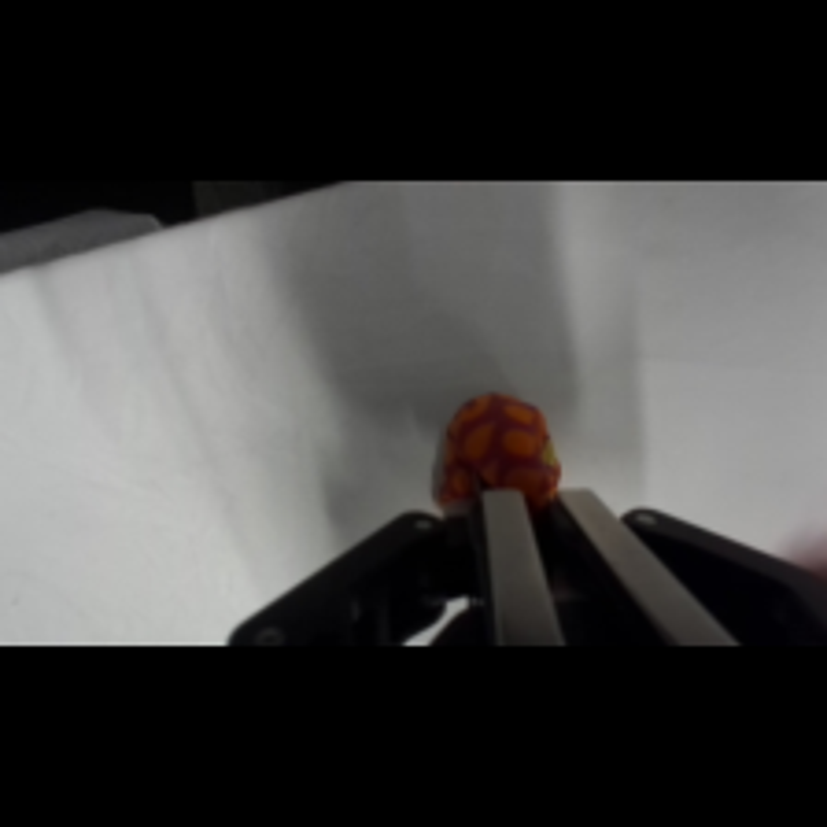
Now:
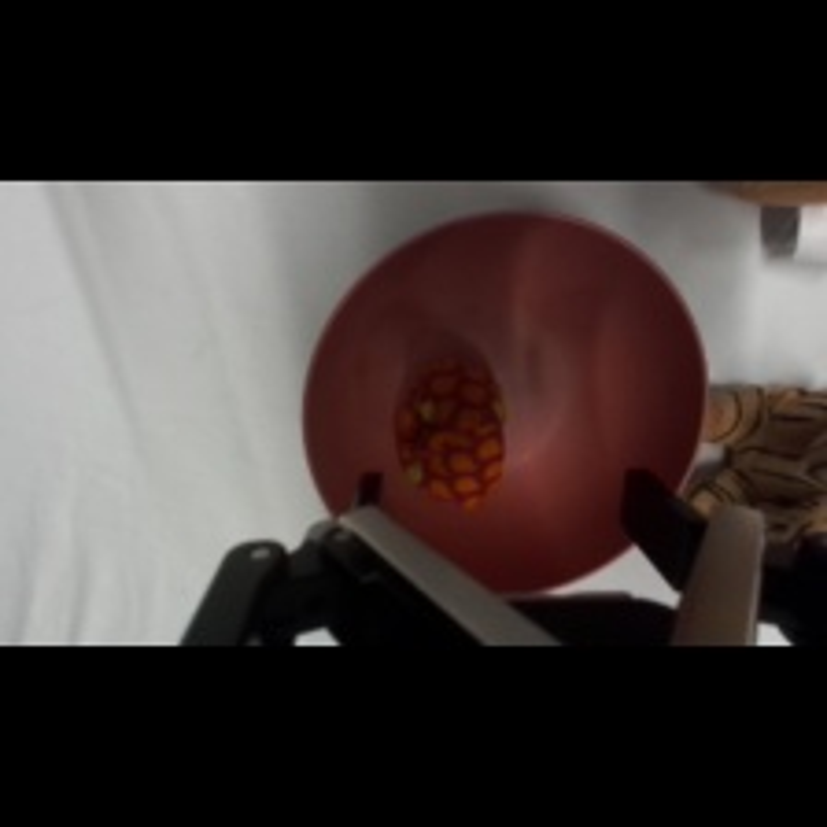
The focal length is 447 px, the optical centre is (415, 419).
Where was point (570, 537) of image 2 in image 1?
out of view
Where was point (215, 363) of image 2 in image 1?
out of view
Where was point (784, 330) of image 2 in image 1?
out of view
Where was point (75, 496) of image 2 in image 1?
out of view
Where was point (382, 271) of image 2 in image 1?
out of view
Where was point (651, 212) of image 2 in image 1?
out of view
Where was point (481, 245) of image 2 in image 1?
out of view
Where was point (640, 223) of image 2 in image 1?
out of view
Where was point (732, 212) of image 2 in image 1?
out of view
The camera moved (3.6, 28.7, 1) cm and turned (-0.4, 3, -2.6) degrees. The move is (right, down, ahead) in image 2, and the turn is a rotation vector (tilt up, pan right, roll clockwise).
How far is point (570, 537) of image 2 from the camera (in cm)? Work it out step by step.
Same point in image 1: out of view, so can't triangulate
Depth ≈ 23.1 cm
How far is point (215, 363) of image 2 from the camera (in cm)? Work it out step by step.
Same point in image 1: out of view, so can't triangulate
Depth ≈ 24.3 cm
